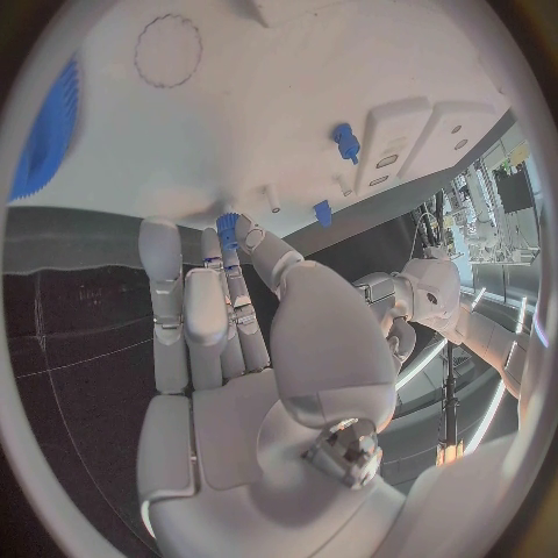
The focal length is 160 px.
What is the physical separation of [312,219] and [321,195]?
0.222ft

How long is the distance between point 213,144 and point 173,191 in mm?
38

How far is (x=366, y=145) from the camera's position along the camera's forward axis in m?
0.094

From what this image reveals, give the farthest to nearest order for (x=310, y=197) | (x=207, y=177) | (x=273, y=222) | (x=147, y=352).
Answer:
(x=147, y=352) → (x=273, y=222) → (x=310, y=197) → (x=207, y=177)

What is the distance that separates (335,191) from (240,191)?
11.8 centimetres

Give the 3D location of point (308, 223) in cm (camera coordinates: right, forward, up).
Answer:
(5.9, 25.2, 7.3)

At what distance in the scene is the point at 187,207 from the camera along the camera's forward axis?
0.105 metres

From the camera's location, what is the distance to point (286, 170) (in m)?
0.111

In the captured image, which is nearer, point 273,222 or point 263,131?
point 263,131

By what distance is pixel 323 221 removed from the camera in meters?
0.187

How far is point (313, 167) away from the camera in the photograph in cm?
11.7

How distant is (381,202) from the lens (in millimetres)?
263

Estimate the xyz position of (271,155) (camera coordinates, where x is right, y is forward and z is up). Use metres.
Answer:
(-0.001, 0.091, 0.065)

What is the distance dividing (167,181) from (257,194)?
0.075 metres

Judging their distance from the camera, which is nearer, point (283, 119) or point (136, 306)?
point (283, 119)

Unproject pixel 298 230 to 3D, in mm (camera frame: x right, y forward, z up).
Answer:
(45, 278, 69)

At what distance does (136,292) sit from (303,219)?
24.18 inches

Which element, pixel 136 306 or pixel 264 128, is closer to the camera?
pixel 264 128

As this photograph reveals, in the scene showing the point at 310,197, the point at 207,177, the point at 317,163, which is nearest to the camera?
the point at 207,177

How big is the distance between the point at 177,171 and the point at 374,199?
0.967ft

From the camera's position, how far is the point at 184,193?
90mm

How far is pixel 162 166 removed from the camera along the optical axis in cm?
6.3

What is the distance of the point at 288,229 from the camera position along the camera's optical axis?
0.252 metres
